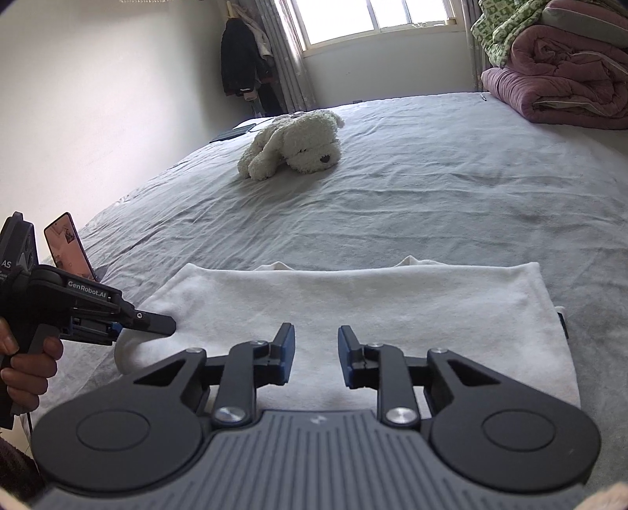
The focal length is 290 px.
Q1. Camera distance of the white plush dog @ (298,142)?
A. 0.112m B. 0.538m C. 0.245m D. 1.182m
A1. B.

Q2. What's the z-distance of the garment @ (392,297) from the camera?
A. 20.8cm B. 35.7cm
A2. A.

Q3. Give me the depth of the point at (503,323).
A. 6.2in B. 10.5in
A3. A.

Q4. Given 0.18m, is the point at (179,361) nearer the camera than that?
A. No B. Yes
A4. B.

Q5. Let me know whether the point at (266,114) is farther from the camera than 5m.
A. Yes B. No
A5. B.

